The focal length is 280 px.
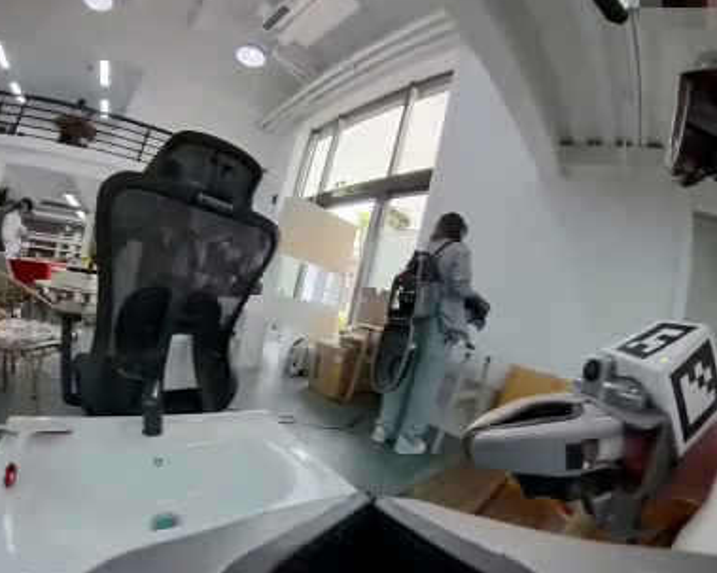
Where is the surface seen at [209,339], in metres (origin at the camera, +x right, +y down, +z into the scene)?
(-0.466, 0.148, 0.826)

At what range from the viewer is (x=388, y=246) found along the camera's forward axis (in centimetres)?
391.5

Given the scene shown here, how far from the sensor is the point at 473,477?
4.912 ft

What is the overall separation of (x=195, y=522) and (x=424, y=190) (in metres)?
3.791

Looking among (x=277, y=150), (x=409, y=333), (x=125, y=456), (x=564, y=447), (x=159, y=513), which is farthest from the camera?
(x=277, y=150)

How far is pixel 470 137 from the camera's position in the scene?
9.791ft

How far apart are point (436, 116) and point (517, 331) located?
3.238 metres

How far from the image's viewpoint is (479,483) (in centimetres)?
144.3

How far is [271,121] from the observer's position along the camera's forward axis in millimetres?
5980

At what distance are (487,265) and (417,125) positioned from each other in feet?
8.836

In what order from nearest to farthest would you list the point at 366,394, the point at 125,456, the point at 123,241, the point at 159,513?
the point at 159,513
the point at 125,456
the point at 123,241
the point at 366,394

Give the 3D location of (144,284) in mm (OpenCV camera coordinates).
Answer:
(-556, -30, 665)

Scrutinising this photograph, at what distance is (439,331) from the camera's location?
1598 millimetres

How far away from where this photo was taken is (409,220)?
3811 mm

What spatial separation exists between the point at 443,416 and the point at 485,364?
55.9 centimetres

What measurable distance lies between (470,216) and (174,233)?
2651 millimetres

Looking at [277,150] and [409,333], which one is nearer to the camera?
[409,333]

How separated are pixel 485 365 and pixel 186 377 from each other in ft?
6.500

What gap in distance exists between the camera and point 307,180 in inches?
233.39

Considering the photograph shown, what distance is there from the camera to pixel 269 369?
119.10 inches

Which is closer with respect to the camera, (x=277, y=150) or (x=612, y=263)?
(x=612, y=263)

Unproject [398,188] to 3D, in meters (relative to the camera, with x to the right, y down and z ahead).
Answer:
(0.521, -1.334, 3.888)
